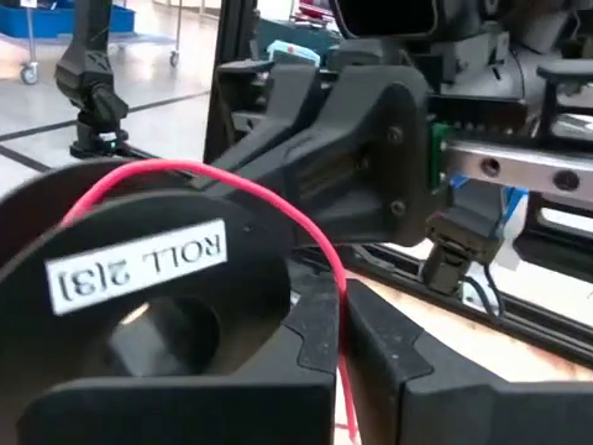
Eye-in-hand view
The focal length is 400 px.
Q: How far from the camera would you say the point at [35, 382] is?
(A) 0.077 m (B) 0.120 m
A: A
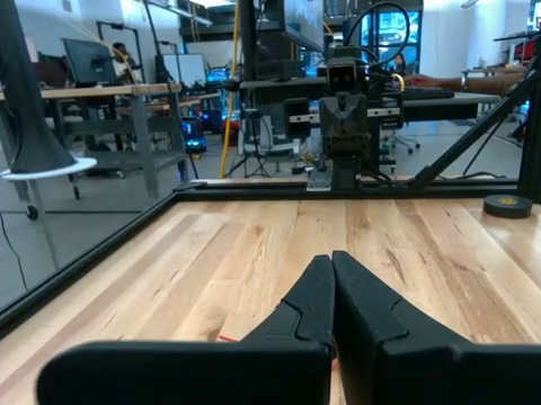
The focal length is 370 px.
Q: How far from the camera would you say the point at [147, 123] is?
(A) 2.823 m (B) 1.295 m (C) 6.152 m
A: A
